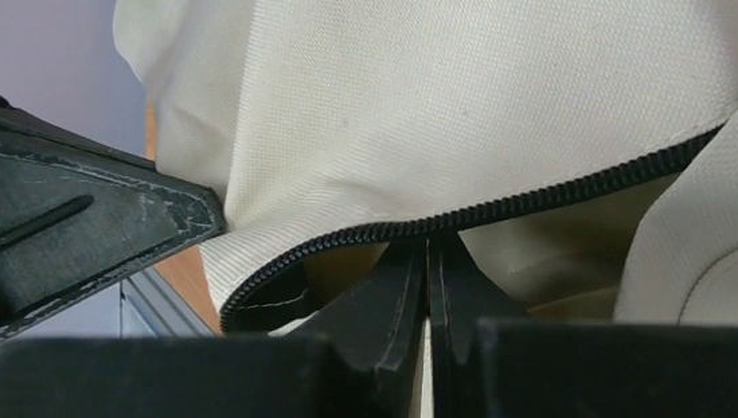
Comparing point (648, 338) with the zipper seen at (468, 213), the nearer to the camera is point (648, 338).
Comparing point (117, 157) with point (649, 36), the nearer to the camera is point (649, 36).
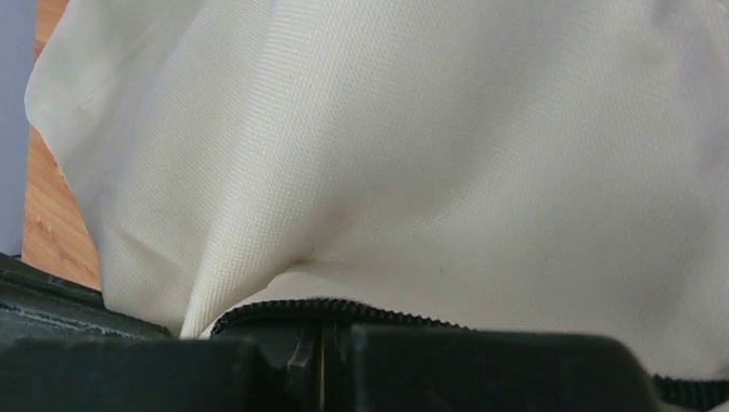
Comparing point (254, 309) with point (430, 47), the nearer to the camera is point (254, 309).
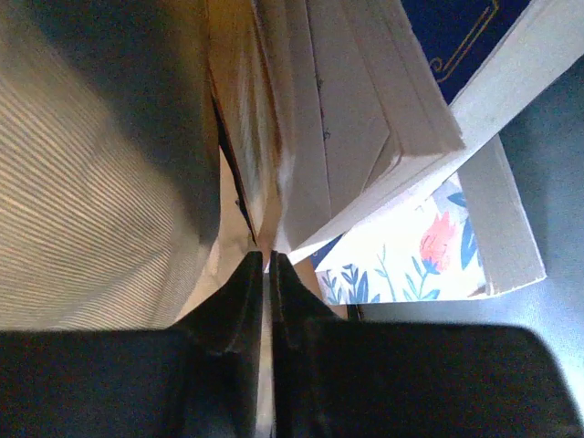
Comparing point (317, 116) with the floral notebook seen at (402, 265), the nearer to the camera is point (317, 116).
